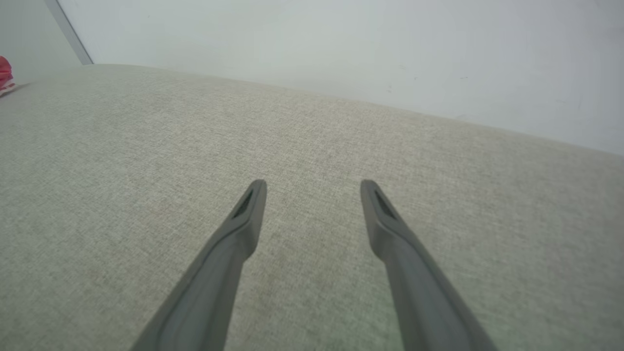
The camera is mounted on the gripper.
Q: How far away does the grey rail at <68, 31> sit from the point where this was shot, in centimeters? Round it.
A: approx. 69 cm
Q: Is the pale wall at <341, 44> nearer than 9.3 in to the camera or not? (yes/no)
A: no
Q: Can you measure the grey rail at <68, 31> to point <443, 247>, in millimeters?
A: approx. 1118 mm
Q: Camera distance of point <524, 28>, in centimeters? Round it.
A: approx. 30 cm
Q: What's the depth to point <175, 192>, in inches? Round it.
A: approx. 6 in
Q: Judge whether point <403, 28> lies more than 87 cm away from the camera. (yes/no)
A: no
